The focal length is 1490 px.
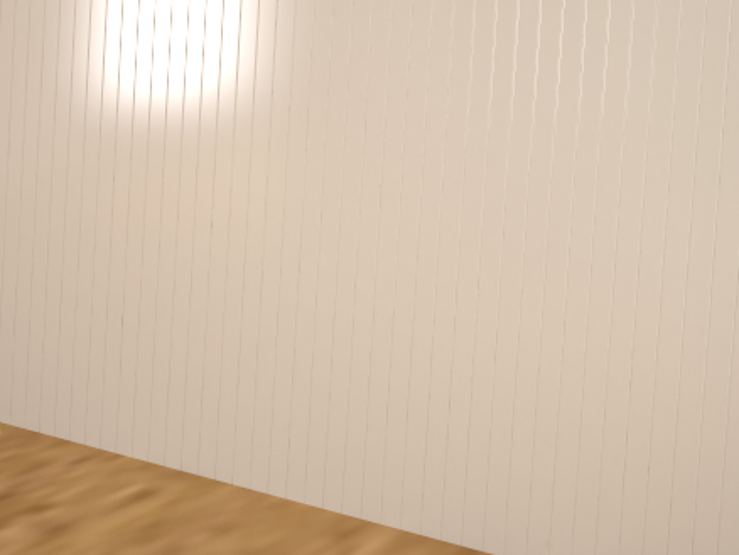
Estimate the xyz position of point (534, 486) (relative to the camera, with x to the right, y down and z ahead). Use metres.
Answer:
(0.35, 0.44, 3.35)

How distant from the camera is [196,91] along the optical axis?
3.62 m

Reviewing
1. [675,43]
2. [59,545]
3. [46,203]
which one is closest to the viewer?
[675,43]

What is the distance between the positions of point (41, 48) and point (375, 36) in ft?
3.25

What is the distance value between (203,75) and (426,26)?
615mm

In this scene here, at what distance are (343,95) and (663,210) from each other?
30.9 inches

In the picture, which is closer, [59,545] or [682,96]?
[682,96]

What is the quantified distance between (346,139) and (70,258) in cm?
89

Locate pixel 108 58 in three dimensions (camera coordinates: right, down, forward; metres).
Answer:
(-0.66, -0.55, 3.73)

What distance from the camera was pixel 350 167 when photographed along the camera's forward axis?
345cm

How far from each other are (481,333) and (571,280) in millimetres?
245

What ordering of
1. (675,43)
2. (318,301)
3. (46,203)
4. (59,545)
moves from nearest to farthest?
1. (675,43)
2. (59,545)
3. (318,301)
4. (46,203)

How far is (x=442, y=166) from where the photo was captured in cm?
334

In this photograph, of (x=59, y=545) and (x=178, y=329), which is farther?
(x=178, y=329)

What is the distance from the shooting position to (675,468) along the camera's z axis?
3.20m

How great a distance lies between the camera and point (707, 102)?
9.98ft

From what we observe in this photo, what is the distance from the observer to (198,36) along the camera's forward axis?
3597mm

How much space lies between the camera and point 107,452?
153 inches

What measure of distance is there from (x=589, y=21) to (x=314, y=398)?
3.65 ft

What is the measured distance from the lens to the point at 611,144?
315 centimetres

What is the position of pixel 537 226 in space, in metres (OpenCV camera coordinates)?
(0.36, -0.11, 3.26)

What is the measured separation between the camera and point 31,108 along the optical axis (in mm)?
3875

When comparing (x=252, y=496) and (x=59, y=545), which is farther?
(x=252, y=496)
